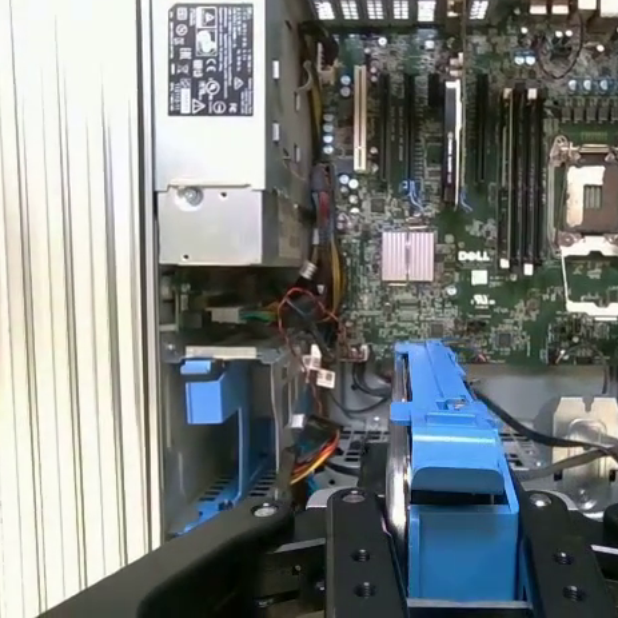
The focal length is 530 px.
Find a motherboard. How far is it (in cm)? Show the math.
Position in the image: (514, 160)
Opposite edges: (511, 12), (511, 362)
Size in the image = 362 - 12 = 350 px
Actual size ≈ 29.6 cm
Depth = focal length · actual size / size in the image = 530 · 29.6 / 350 = 44.8 cm
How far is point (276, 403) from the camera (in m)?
0.335
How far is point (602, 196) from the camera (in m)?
0.447
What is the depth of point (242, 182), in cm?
31.0
